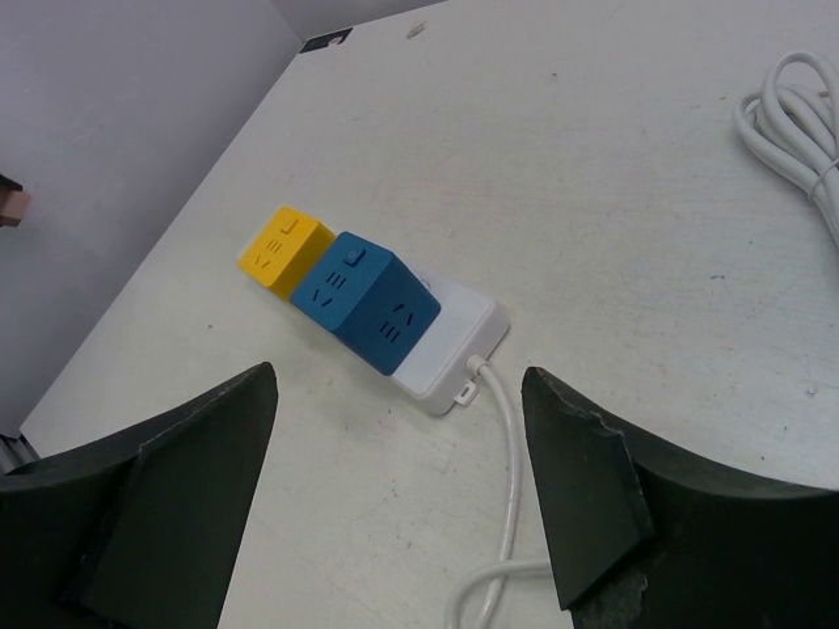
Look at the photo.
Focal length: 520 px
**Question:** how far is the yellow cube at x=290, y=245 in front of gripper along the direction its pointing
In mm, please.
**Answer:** 184 mm

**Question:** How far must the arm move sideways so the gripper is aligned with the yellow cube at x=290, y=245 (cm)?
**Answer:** 8.5 cm left

